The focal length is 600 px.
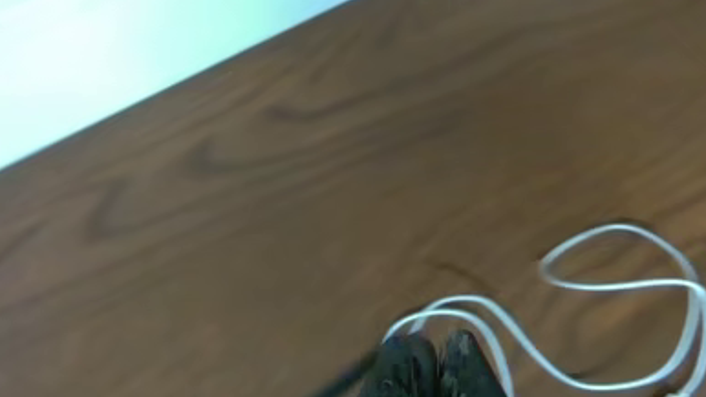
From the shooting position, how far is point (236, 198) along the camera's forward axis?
486 millimetres

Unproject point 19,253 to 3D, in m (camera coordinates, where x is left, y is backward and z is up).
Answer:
(0.260, -0.494, -0.042)

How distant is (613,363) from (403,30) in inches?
12.69

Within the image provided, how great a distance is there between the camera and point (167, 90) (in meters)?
0.533

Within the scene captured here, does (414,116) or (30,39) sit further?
(414,116)

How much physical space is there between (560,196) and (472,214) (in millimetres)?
70

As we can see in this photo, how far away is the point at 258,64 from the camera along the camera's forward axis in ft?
1.739

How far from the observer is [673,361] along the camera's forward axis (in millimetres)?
390

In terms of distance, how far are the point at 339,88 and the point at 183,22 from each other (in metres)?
0.133

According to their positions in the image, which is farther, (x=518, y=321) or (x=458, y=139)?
(x=458, y=139)

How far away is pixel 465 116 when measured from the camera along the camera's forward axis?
1.588ft

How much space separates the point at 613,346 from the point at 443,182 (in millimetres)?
173

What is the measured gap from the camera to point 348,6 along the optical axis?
21.30 inches

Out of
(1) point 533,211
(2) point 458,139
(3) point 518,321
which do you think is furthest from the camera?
(2) point 458,139

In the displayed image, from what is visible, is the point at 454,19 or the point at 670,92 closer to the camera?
the point at 670,92

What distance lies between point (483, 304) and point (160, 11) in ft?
1.072

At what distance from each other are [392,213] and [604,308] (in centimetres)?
17.1

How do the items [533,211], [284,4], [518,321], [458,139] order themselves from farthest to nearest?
[284,4], [458,139], [533,211], [518,321]

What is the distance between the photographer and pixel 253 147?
0.501m

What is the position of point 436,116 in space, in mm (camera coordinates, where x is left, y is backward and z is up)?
(-70, -488, 69)

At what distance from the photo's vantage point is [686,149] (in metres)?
0.444

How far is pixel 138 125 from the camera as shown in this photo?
52.4cm

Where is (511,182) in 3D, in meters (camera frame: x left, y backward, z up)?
(-0.125, -0.457, 0.013)
